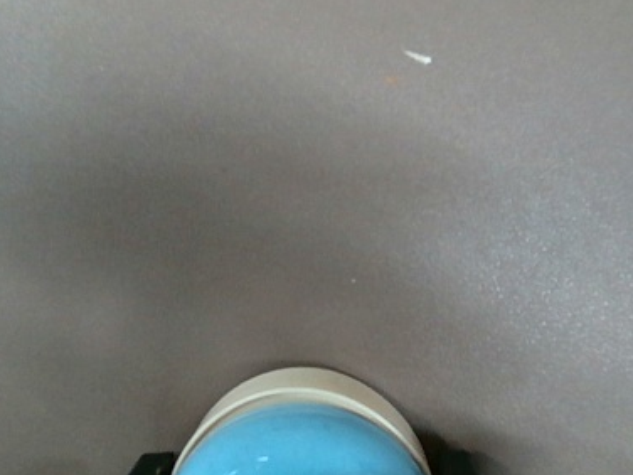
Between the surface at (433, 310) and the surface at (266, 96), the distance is 6.2 cm.
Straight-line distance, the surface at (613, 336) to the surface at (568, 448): 2.8 cm.
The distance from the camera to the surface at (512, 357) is 14.8 cm.
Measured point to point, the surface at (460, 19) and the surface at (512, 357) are 7.9 cm apart.
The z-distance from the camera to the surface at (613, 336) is 14.7 cm.
